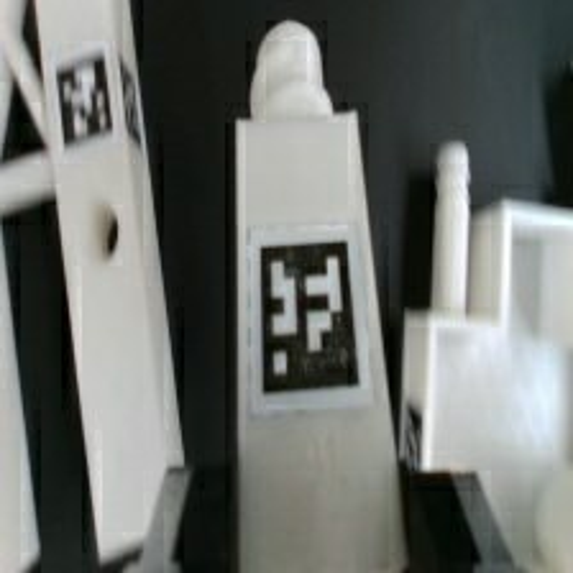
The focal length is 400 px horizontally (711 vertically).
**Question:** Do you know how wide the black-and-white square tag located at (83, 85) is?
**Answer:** 0.8 in

